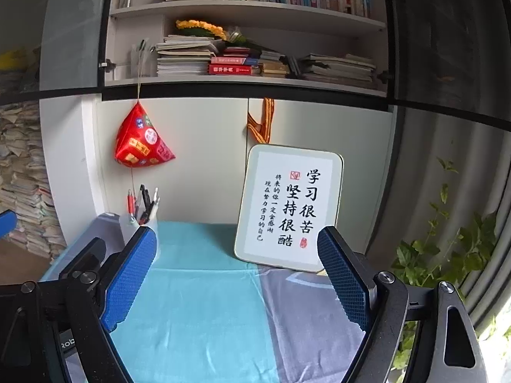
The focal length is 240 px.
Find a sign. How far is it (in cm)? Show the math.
Pixel: (292, 187)
Edges: (280, 266), (298, 148)
Apparent size = √((298 - 280)² + (266 - 148)²) = 119 px
True size ≈ 23.8 cm
Distance = focal length × true size / apparent size = 240 × 23.8 / 119 = 48.0 cm
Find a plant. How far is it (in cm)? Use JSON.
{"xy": [417, 266], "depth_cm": 40.8}
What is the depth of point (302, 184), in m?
0.45
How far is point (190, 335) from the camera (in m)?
0.28
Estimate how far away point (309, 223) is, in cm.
43.2
